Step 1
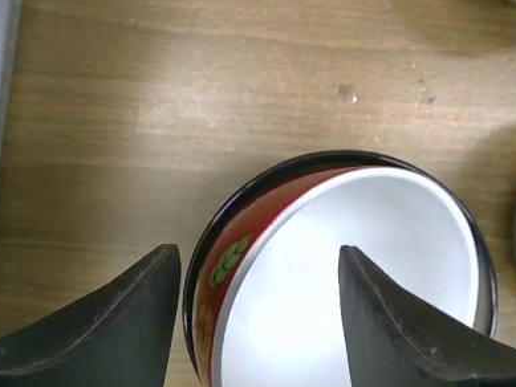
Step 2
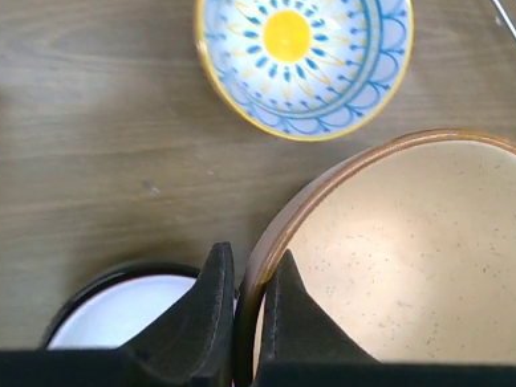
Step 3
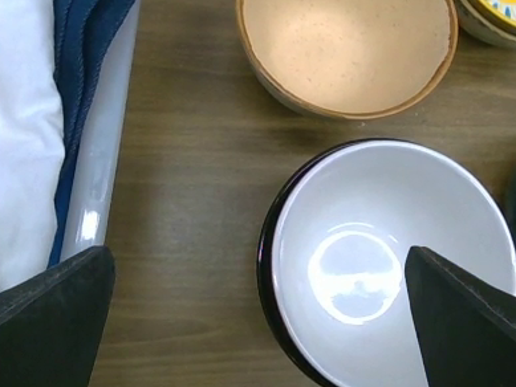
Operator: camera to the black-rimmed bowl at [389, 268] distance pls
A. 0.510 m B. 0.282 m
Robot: B
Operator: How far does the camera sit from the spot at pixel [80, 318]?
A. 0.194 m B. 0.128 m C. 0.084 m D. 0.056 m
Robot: B
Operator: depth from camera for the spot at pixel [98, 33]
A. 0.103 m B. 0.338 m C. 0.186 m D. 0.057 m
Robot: C
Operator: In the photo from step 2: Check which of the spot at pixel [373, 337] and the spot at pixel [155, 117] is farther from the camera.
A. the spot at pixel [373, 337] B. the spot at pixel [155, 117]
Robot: B
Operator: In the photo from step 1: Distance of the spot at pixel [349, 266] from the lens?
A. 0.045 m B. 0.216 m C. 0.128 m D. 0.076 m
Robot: C
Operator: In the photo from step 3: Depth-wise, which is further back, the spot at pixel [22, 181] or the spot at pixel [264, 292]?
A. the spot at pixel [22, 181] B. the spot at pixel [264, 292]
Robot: B
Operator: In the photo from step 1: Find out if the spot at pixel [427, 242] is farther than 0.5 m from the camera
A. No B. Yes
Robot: A
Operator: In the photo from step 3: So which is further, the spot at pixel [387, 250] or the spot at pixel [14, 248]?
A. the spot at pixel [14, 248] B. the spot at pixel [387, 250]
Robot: B
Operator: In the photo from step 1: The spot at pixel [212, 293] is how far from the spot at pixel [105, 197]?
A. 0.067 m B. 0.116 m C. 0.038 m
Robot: B
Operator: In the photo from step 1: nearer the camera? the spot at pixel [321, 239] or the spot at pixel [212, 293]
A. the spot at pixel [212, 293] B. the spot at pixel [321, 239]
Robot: A
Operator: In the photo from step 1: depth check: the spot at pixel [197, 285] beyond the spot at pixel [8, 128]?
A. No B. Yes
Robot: A
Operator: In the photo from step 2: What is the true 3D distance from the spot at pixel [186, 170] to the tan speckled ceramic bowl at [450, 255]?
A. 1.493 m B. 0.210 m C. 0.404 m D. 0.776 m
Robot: B
